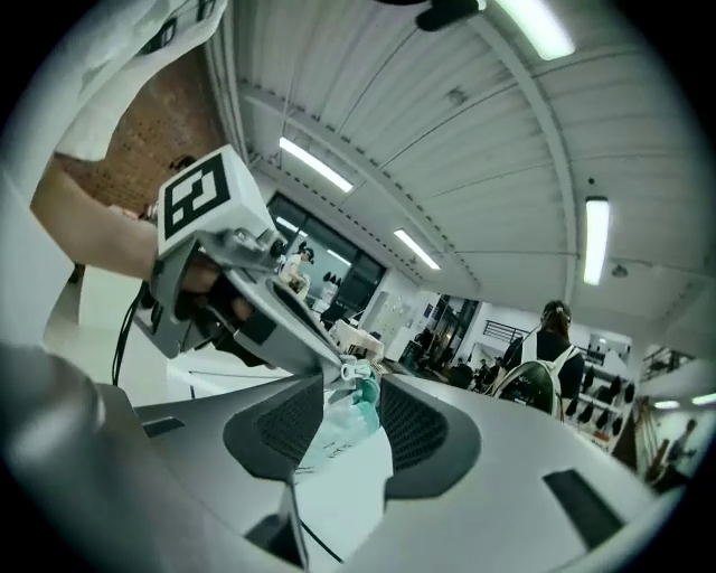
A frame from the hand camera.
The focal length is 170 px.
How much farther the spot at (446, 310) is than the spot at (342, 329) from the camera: 1.5m.
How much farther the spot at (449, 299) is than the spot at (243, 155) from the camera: 2.2m.
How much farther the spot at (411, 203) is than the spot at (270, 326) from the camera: 2.1m.
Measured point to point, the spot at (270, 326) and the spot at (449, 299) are 5.1m apart.
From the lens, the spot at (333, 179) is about 2.1m away.
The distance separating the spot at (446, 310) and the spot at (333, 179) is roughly 4.3m.
